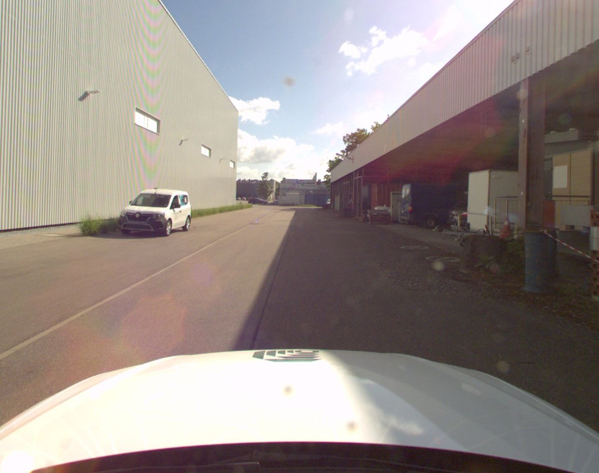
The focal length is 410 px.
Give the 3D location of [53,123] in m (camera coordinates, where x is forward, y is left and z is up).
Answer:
(15.26, 9.78, 4.42)

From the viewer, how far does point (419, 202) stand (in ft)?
68.4

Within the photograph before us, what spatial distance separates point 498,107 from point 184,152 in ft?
81.1

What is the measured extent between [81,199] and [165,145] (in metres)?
11.6

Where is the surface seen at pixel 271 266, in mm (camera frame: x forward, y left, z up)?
(9147, 654, -643)

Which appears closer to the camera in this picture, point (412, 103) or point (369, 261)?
point (369, 261)

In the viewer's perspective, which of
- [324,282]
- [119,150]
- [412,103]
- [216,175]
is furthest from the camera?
[216,175]

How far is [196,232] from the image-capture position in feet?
58.7

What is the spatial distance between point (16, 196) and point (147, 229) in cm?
451

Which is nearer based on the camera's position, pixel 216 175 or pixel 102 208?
pixel 102 208

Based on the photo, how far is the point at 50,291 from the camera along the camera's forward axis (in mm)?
6578

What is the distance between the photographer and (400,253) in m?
11.6

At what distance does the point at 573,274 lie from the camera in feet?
25.8

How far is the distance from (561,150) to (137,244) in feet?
39.5

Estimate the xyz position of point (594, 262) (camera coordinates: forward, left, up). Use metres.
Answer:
(6.24, -4.29, -0.35)

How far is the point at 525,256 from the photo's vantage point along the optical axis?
6892mm

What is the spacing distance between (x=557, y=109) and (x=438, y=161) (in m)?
20.3

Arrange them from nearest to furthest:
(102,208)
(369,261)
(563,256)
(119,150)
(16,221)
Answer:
(563,256) < (369,261) < (16,221) < (102,208) < (119,150)

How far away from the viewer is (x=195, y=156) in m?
36.6

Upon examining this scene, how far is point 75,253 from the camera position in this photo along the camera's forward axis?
1035cm

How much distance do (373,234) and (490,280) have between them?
9854 millimetres

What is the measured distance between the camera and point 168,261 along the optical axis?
33.1 feet

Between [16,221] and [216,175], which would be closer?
[16,221]
